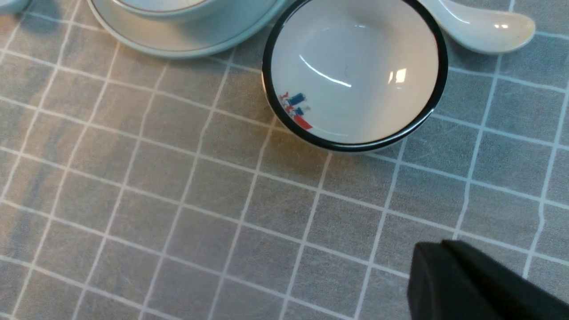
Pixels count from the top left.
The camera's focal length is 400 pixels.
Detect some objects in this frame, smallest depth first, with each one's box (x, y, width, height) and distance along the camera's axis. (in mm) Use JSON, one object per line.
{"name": "white bowl with black rim", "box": [262, 0, 186, 152], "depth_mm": 282}
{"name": "white ceramic spoon", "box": [419, 0, 117, 54], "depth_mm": 286}

